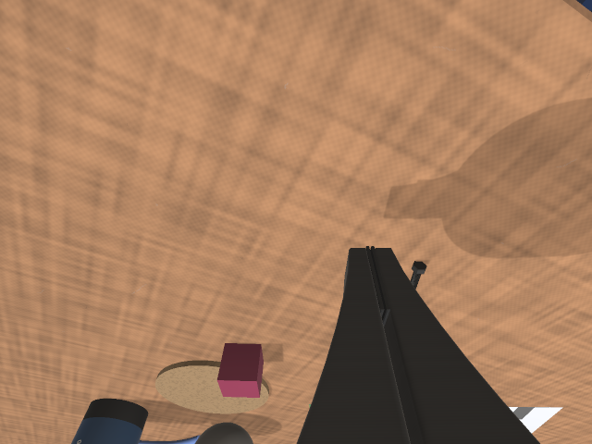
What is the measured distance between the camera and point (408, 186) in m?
0.134

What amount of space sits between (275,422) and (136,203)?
26.5 cm

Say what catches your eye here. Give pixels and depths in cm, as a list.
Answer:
- bolt (417, 270): 15.8 cm
- coaster (203, 388): 25.8 cm
- cube (240, 370): 20.5 cm

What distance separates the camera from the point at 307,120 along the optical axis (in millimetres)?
117

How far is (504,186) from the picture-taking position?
0.133 metres

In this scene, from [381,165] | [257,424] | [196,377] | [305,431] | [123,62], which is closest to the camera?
[305,431]

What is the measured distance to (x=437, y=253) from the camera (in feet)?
0.521

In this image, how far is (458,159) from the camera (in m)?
0.125

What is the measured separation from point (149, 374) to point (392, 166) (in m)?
0.241

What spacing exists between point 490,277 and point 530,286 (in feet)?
0.080

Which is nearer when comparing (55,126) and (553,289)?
(55,126)

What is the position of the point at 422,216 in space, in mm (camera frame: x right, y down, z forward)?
(56, -2, 144)

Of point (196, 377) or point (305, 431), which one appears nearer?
point (305, 431)

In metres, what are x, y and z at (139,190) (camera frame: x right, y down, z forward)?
(-0.067, -0.014, 0.139)

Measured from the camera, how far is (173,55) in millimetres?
104

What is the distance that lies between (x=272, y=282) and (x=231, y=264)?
25mm

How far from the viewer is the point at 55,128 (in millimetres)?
122

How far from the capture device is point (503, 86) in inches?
4.24
